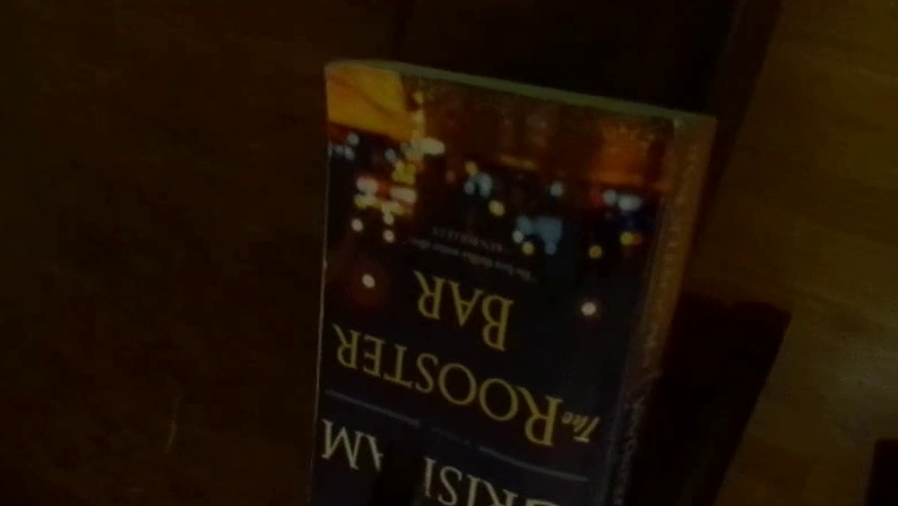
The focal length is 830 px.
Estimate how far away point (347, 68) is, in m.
0.238
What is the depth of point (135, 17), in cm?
30.0
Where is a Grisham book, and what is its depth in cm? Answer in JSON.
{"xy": [516, 187], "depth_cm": 22.6}
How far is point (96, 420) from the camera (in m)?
0.380
